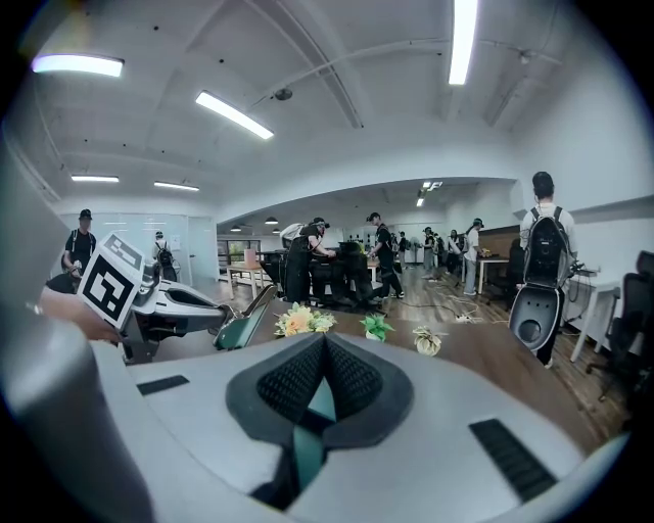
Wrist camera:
Question: Need the farther of the surface at (405, 132) and the surface at (279, 123) from the camera.
Answer: surface at (279, 123)

Question: What distance is the surface at (417, 128) from the camera at, in metres? Number only.
Answer: 1.93

Question: What's the camera's distance to the surface at (355, 147), in metres? Number only.
Answer: 2.48

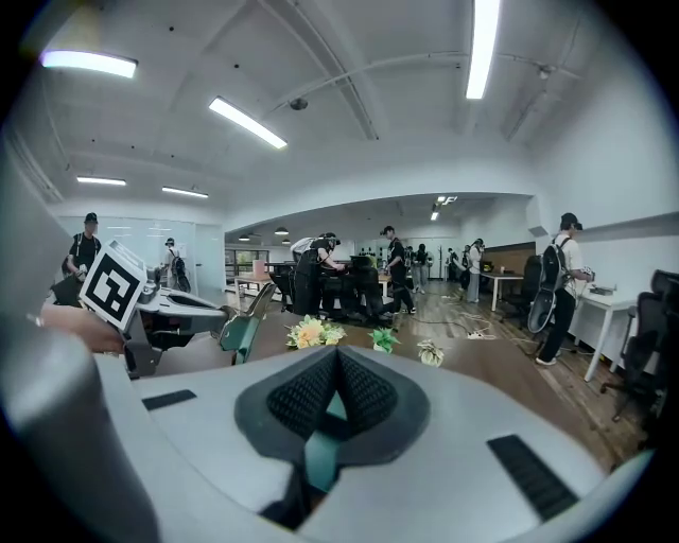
Question: Need the farther of the surface at (250, 356) and the surface at (232, 300) from the camera.
Answer: surface at (232, 300)

Question: What distance is the surface at (318, 255) from the camera at, in metres? Number only.
Answer: 1.99

Question: What's the camera's distance to the surface at (430, 139), in metres? Number only.
Answer: 2.06

